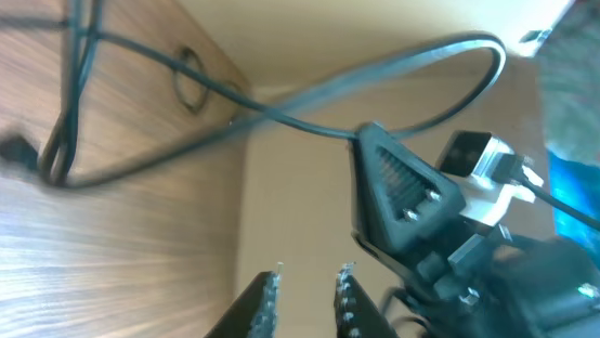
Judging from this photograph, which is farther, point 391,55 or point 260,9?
point 391,55

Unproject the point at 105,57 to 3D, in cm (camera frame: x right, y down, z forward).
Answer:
(-29.9, -17.1, 54.4)

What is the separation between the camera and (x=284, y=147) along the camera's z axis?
103.2cm

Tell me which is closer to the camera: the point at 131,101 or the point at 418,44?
the point at 131,101

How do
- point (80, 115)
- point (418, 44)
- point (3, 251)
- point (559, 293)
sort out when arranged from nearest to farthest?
point (559, 293) → point (3, 251) → point (80, 115) → point (418, 44)

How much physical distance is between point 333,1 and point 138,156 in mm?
475

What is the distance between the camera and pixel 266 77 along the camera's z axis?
101.4cm

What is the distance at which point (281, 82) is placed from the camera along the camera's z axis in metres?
1.041

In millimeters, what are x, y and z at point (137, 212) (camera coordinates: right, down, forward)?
(-279, 75, 608)

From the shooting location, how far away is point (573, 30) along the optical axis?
2.141 meters

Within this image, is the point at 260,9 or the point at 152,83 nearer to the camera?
the point at 152,83

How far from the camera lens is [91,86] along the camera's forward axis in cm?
51.8

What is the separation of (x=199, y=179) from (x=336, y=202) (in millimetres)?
370

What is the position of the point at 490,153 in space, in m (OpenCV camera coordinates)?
(0.142, -0.012, 0.257)

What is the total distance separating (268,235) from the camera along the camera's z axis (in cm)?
99.3

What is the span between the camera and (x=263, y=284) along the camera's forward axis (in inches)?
3.42

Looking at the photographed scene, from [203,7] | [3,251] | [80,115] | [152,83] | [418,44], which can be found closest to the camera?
[3,251]

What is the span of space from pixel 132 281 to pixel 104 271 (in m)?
0.067

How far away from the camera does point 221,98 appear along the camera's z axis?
2.927 ft

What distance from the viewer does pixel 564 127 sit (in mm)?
2057

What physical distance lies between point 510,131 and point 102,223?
0.887 meters

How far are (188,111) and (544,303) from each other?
696 mm

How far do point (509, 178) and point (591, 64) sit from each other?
2528mm
